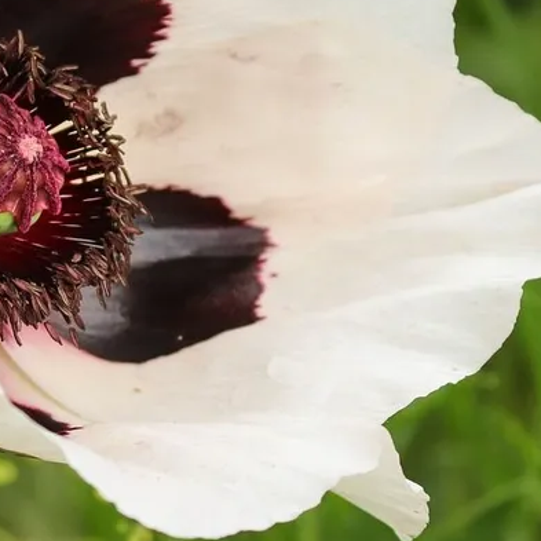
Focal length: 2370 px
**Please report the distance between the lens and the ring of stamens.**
The ring of stamens appears at a camera distance of 354 millimetres.

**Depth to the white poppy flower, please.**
From the lens, the white poppy flower is about 352 millimetres away.

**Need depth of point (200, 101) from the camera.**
Point (200, 101) appears at a camera distance of 347 millimetres.

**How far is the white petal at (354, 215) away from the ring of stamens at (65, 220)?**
The real-world distance between the white petal at (354, 215) and the ring of stamens at (65, 220) is approximately 45 millimetres.

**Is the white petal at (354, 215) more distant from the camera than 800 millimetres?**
No.

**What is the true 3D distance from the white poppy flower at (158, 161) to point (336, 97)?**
The direct distance between the white poppy flower at (158, 161) and point (336, 97) works out to 31 millimetres.

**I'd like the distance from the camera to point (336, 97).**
The camera is separated from point (336, 97) by 335 millimetres.

